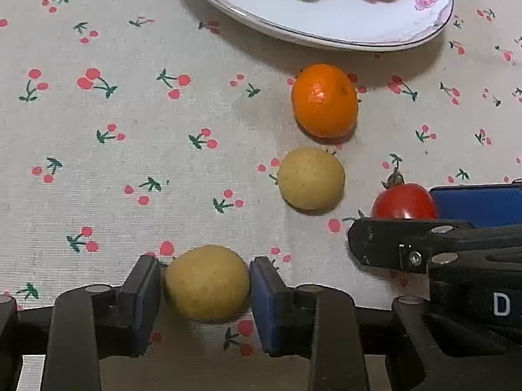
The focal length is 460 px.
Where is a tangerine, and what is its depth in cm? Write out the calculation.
Location: (322, 93)
Edges: (324, 64), (324, 138)
Apparent size = 138 - 64 = 74 px
Real size ≈ 3.4 cm
Depth = focal length * real size / apparent size = 460 * 3.4 / 74 = 21.1 cm
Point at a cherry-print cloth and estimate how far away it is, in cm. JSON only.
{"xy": [19, 110], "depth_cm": 19.6}
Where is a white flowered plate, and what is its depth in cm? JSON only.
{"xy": [339, 16], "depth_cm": 24.6}
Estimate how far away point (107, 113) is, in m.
0.202
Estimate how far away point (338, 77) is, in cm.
20.0
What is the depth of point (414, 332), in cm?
8.0
